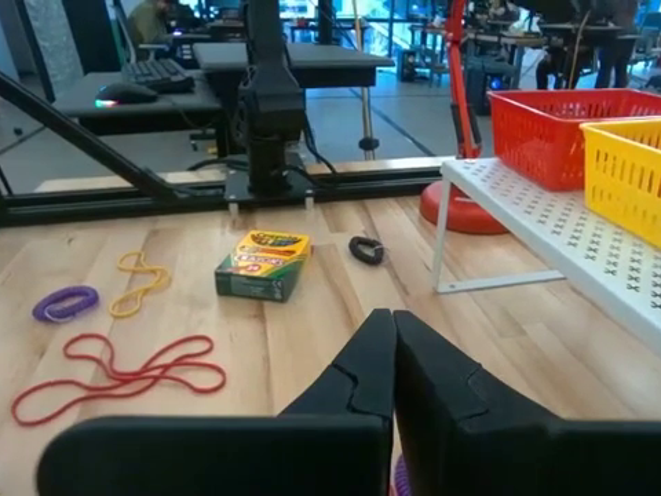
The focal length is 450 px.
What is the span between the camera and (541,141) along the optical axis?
0.324 m

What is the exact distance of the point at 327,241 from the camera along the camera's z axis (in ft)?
1.840

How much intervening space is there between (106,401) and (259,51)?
1.431 feet

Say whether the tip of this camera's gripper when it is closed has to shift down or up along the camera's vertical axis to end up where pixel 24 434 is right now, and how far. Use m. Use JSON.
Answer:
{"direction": "down", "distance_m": 0.109}

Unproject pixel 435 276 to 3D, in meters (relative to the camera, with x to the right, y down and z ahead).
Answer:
(0.109, 0.029, 0.453)

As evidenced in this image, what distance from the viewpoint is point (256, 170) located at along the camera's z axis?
63.9cm

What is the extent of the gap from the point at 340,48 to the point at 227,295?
1.043m

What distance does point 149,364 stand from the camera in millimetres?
372

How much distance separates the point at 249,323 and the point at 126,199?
0.338 m

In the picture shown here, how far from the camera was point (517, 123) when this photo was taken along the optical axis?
1.146 feet

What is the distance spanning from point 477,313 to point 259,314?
0.210 meters

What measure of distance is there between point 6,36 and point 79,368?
4.749 m

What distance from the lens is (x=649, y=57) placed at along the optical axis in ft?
12.773

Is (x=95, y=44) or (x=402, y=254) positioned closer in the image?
(x=402, y=254)

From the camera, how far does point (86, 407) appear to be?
0.334m

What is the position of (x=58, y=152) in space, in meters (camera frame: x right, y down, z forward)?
(-1.900, -0.671, 3.217)

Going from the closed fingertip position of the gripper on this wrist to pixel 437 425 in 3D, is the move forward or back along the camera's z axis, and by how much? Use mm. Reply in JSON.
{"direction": "back", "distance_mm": 44}

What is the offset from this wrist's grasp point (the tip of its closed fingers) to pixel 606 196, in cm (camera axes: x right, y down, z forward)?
(16.3, -5.3, 17.1)

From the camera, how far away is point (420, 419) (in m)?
0.073

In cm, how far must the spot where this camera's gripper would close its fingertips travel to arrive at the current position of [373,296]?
34.6

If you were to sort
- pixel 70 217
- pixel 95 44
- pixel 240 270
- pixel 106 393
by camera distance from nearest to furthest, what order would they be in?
pixel 106 393
pixel 240 270
pixel 70 217
pixel 95 44

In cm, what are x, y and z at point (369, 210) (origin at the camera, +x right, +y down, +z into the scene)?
(5.8, -5.5, 64.8)

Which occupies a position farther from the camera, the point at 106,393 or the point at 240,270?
the point at 240,270

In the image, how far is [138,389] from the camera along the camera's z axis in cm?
34.9

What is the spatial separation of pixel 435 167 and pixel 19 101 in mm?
591

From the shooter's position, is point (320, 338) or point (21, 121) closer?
point (320, 338)

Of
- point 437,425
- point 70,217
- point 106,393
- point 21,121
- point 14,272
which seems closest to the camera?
point 437,425
